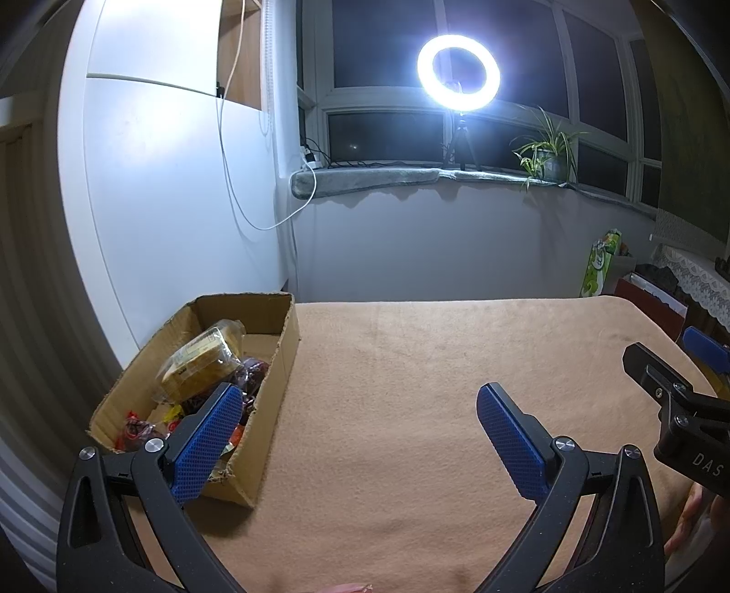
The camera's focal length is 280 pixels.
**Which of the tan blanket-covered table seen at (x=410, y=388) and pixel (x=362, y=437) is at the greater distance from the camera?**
The more distant is the tan blanket-covered table seen at (x=410, y=388).

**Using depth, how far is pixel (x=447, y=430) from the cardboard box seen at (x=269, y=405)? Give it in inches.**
They're about 6.5 inches apart.

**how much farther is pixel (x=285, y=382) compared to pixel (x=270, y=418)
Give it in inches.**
That's about 2.2 inches.

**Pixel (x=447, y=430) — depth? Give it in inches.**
Somewhere near 9.3 inches.

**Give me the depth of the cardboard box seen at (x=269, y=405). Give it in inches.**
That's 9.1 inches.

